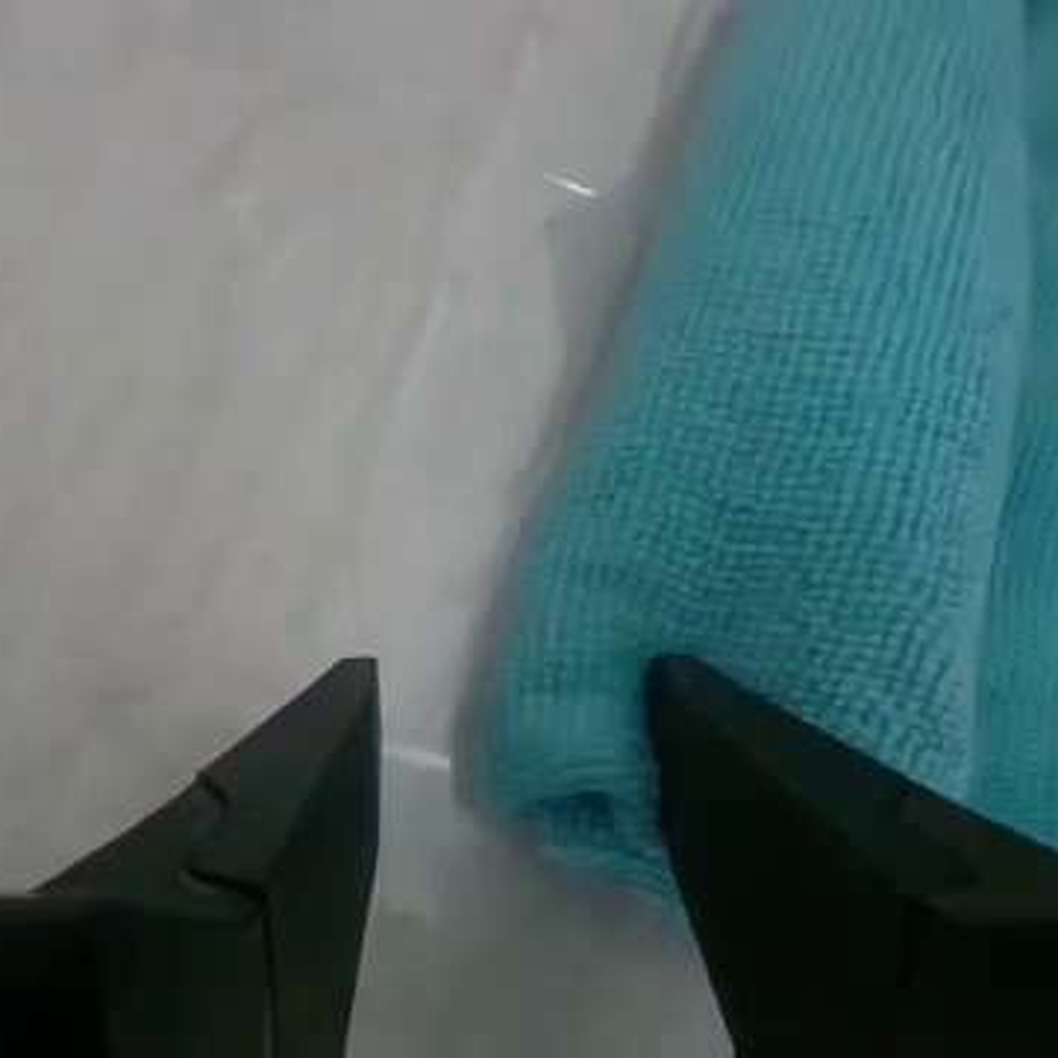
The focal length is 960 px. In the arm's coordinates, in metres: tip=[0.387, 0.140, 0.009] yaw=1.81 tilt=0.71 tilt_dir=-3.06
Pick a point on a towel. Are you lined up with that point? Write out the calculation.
Towel: pixel (891, 509)
Where the gripper would land if lowered straight down: (507, 704)
Error right in the picture: about 0.044 m
Error up in the picture: about 0.022 m
Picture right, in the arm's axes = (cos(yaw), sin(yaw)) = (cos(1.81), sin(1.81)) = (-0.237, 0.972)
Picture up, in the arm's axes = (-sin(yaw), cos(yaw)) = (-0.972, -0.237)
Move = error right * picture right + error up * picture up = 0.044 * (-0.237, 0.972) + 0.022 * (-0.972, -0.237) = (-0.032, 0.038) m
Target = tip + move = (0.387, 0.140) + (-0.032, 0.038) = (0.355, 0.178) m
Distance to move = sqrt((-0.032)^2 + 0.038^2) = 0.050 m
Lined up (within 0.02 m)? 0.050 >= 0.02, so no
